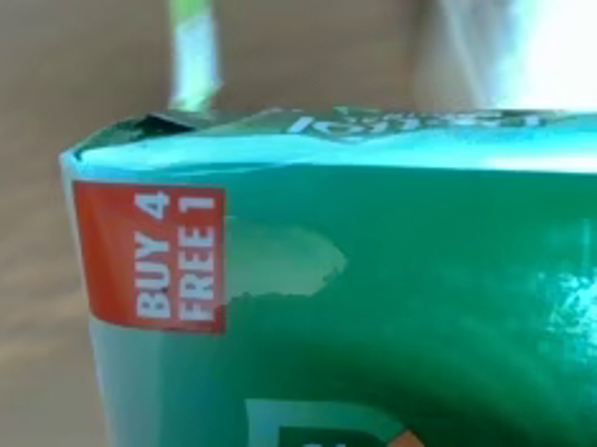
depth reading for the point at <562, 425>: 6.1 cm
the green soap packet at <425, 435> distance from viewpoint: 6.2 cm
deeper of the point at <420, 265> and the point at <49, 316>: The point at <49, 316>
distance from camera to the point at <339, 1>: 37.7 cm
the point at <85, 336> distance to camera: 34.1 cm
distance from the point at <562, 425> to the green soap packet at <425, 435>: 1.0 cm
